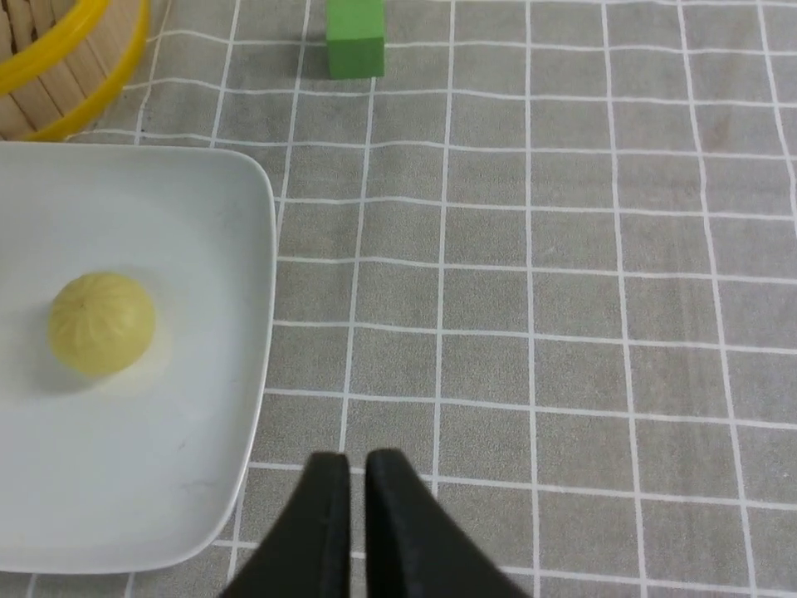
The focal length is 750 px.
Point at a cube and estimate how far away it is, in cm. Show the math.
Pixel: (355, 40)
Edge pixels: (326, 39), (383, 39)
Size in pixels = 383 - 326 = 57 px
Real size ≈ 3.5 cm
Depth = focal length × real size / size in pixels = 750 × 3.5 / 57 = 46.1 cm
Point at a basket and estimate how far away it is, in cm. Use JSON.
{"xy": [23, 63], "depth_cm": 42.8}
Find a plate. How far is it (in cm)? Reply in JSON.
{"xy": [85, 487], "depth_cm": 38.6}
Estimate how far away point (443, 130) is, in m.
0.464
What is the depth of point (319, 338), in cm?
41.6
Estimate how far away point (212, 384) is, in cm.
40.3
